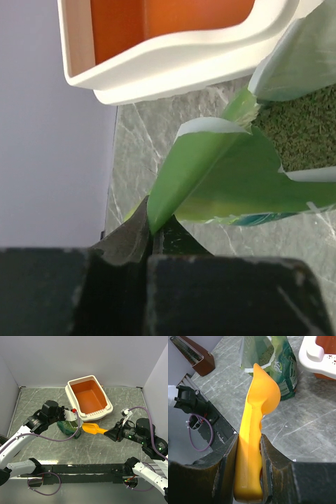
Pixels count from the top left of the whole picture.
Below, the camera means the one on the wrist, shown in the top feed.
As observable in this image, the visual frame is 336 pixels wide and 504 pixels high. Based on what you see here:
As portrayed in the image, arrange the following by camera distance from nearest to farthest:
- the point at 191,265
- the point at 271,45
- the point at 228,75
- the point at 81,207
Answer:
the point at 191,265 → the point at 271,45 → the point at 228,75 → the point at 81,207

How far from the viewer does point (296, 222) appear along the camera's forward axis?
35.9 centimetres

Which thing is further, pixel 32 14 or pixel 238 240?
pixel 32 14

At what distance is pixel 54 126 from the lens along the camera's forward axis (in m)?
0.572

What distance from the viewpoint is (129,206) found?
25.66 inches

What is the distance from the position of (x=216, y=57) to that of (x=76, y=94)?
1.258ft

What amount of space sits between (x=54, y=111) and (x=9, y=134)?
9.4 cm

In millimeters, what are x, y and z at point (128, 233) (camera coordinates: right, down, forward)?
(-13, 22, 93)

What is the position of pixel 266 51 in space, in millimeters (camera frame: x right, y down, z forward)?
(89, -105, 246)

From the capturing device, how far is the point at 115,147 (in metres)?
0.665

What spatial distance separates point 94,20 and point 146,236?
1.567 feet

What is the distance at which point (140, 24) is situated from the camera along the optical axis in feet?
1.690

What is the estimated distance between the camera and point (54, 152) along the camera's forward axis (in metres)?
0.595

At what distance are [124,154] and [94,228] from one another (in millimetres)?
255

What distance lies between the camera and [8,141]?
52.4 cm

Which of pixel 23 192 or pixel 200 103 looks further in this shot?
pixel 23 192

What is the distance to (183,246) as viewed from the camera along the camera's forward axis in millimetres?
82

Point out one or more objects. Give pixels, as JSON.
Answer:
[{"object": "bag", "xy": [226, 175]}]
